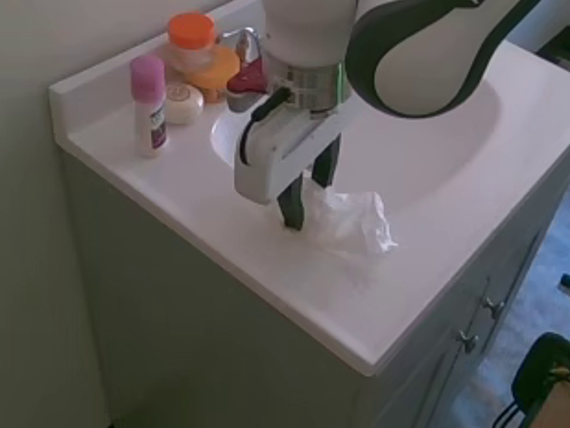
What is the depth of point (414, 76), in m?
0.510
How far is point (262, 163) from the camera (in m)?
0.628
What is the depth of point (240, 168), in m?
0.646
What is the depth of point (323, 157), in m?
0.770
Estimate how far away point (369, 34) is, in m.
0.513
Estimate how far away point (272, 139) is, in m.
0.621
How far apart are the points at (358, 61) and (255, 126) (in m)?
0.133
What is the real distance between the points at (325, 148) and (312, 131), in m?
0.077
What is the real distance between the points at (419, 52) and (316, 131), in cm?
21.1
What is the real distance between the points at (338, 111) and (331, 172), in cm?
9.2
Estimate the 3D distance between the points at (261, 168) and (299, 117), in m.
0.059
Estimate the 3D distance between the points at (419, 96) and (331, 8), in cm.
11.6
